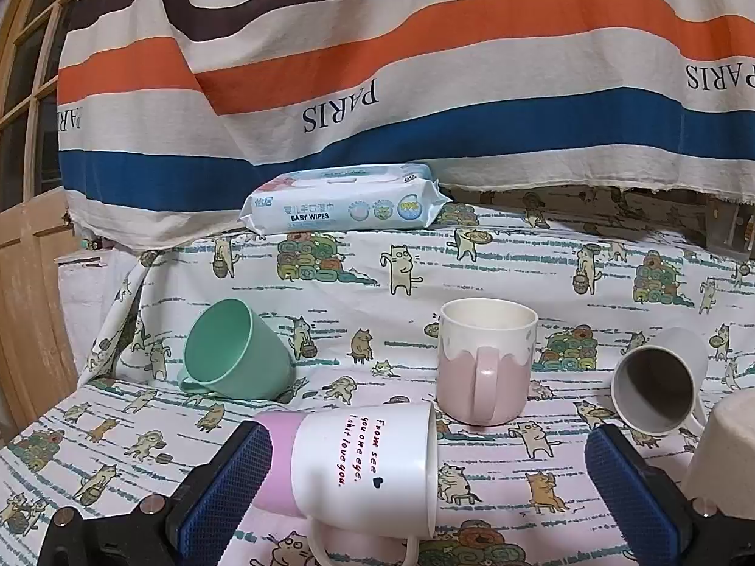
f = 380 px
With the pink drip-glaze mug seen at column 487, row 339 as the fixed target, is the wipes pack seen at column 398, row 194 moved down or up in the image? Down
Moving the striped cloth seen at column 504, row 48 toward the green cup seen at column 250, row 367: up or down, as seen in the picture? Down
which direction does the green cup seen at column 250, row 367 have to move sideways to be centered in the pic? Right
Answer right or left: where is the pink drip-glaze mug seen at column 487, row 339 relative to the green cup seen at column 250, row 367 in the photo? Right
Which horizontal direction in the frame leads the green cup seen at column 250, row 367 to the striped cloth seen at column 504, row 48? Right
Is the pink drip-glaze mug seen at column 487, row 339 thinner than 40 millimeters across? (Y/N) N
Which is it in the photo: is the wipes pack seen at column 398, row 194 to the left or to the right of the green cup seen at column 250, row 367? Right
